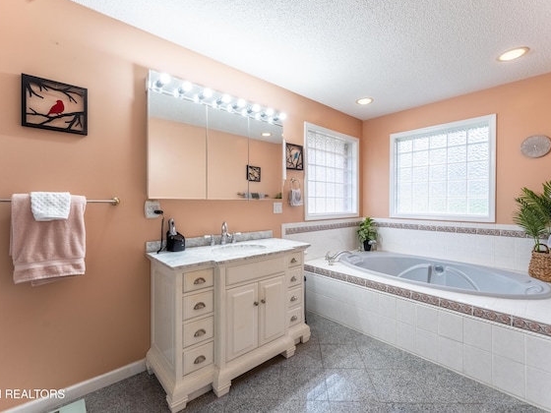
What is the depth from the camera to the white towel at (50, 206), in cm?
141.8
